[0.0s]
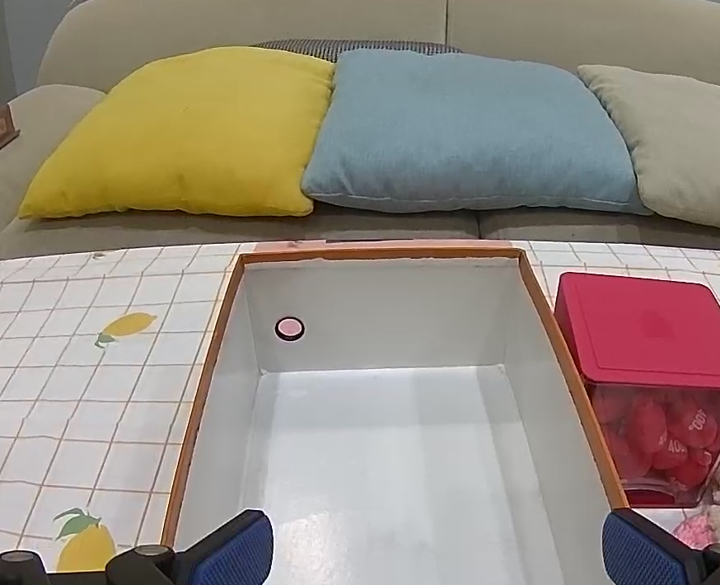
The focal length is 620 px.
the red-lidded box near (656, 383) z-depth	32.1 centimeters.
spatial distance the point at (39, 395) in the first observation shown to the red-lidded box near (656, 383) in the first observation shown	50.7 centimeters.
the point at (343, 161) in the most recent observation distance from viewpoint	73.3 centimeters.
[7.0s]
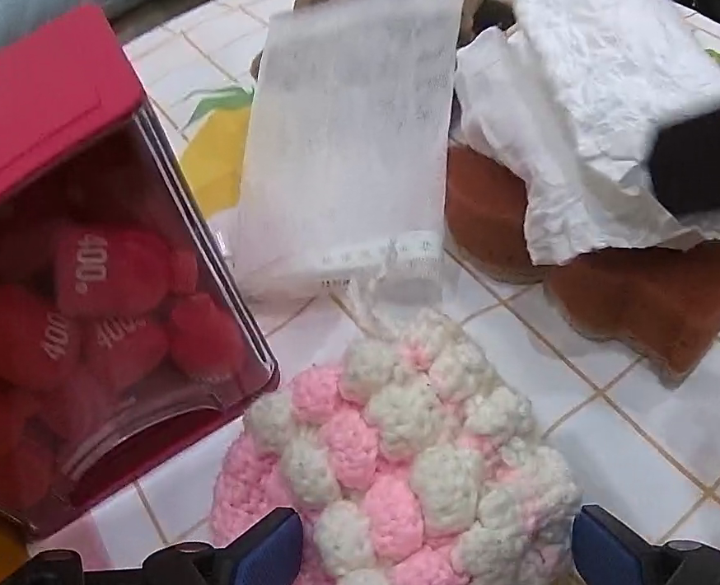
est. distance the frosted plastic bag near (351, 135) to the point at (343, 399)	12.0 centimeters.
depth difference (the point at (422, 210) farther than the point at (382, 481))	7.7 centimeters.
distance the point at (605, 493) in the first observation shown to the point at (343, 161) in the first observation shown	54.5 centimeters.
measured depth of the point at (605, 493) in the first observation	27.3 centimeters.
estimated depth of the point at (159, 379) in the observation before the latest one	52.3 centimeters.
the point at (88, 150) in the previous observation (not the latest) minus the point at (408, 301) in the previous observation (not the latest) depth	31.5 centimeters.
